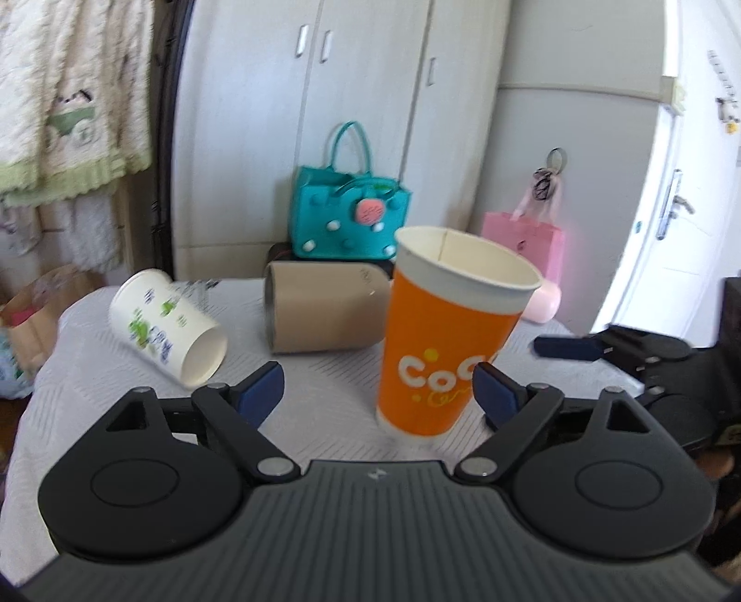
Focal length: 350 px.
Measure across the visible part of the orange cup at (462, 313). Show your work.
Physical span ≈ 13.4 cm
Opposite edges: (450, 428), (471, 234)
Span in the image = sqrt((471 - 450)^2 + (428 - 234)^2) = 195 px
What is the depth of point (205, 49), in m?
0.649
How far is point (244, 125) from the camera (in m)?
0.803
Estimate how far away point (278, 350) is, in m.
0.269
